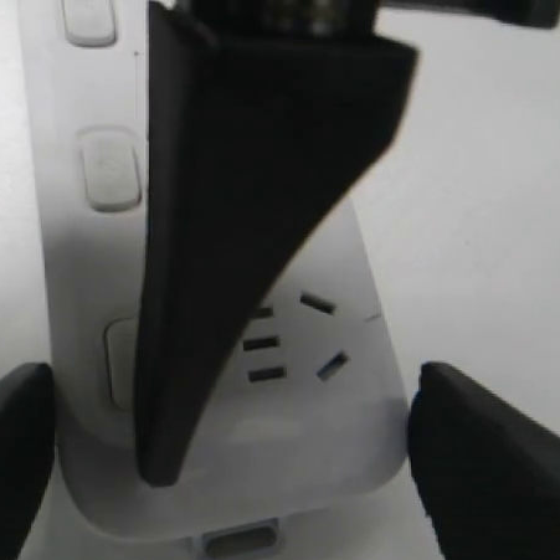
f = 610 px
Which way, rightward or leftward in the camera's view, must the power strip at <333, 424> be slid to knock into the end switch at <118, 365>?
leftward
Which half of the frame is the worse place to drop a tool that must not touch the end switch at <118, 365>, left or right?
left
